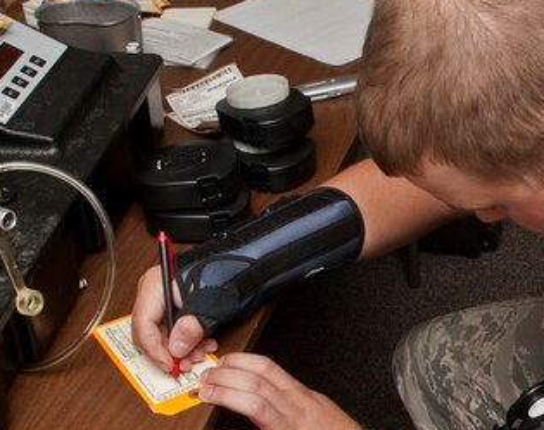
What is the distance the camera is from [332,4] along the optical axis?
175cm

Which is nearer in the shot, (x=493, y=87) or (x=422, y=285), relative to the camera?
(x=493, y=87)

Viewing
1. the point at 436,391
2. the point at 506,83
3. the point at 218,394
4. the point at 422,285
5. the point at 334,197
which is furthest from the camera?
the point at 422,285

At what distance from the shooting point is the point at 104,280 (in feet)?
3.98

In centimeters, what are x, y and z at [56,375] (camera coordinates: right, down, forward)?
(-21, 15, 109)

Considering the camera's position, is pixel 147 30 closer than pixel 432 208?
No

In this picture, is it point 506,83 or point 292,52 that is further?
point 292,52

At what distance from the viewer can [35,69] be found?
4.21ft

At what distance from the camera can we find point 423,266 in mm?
2385

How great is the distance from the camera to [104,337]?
44.6 inches

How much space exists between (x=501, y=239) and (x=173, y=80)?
1.10 metres

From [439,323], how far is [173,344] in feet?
1.84

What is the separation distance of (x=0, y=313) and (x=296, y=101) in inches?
18.3

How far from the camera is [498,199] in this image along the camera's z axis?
957mm

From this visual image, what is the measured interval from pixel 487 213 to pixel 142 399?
1.19ft

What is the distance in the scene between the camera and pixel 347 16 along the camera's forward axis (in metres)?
1.71

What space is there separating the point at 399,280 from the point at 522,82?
4.88ft

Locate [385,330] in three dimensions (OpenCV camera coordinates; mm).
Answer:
(224, 228, 2205)

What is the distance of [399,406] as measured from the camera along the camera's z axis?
2.03m

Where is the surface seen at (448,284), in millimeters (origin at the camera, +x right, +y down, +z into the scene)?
(366, 143, 2321)

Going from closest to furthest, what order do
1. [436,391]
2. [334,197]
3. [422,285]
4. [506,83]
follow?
1. [506,83]
2. [334,197]
3. [436,391]
4. [422,285]

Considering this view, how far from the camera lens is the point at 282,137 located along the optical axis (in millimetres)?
1305

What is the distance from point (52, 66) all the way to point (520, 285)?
1291 mm
